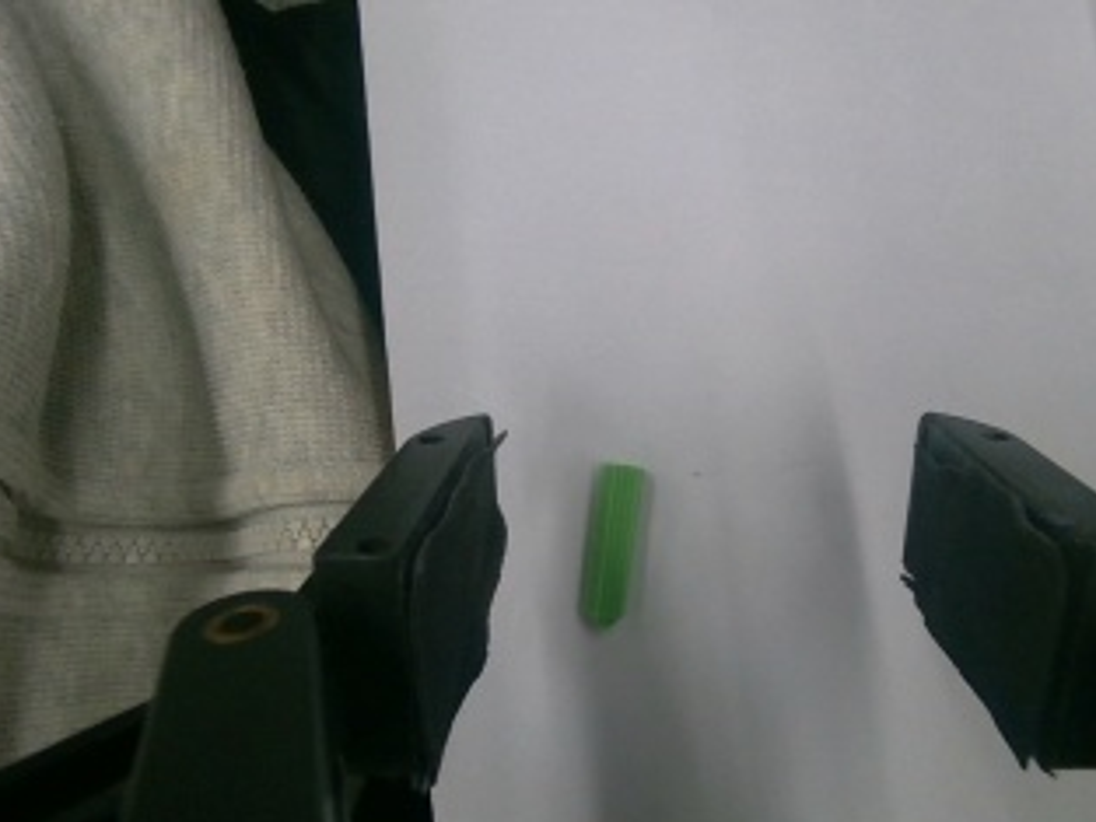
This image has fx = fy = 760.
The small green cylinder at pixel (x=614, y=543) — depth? It's roughly 120 millimeters from the lens.
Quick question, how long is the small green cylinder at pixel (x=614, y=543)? It comes to about 26 millimeters.
